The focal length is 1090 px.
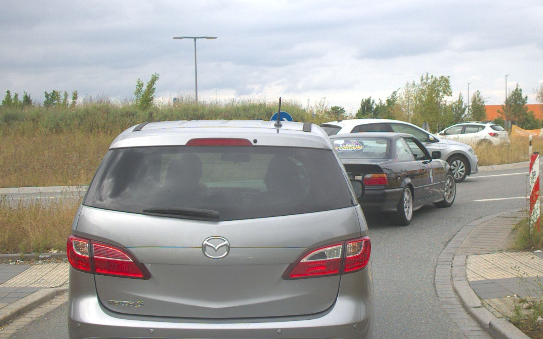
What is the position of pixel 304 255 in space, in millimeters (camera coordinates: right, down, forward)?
(170, 445, 5645)

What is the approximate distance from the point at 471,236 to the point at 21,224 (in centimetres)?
603

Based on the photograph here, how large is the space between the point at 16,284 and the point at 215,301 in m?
5.64

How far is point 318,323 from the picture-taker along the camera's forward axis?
5640mm

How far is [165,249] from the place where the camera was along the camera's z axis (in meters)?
5.64

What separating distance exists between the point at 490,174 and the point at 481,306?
18044 millimetres

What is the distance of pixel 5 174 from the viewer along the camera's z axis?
25102 mm

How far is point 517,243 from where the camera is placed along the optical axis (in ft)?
44.9

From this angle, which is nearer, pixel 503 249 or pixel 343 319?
pixel 343 319

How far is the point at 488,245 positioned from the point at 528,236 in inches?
37.5

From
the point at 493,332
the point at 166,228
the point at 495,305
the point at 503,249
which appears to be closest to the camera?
the point at 166,228

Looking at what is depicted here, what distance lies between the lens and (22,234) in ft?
43.3

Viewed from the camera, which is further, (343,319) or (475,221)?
(475,221)

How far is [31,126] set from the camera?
3278cm

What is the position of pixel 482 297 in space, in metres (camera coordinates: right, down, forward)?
(1.87, 1.13, 9.64)

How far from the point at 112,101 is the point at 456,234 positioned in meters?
25.2

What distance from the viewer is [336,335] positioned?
18.4 ft

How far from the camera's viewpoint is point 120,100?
128ft

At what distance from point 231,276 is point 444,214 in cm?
1199

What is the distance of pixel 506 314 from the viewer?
8.85 meters

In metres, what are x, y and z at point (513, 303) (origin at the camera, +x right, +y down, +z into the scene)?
(2.08, 1.14, 9.37)

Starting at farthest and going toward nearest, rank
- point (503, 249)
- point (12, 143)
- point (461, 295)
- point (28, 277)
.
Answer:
point (12, 143), point (503, 249), point (28, 277), point (461, 295)

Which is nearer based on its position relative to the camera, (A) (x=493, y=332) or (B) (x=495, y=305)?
(A) (x=493, y=332)
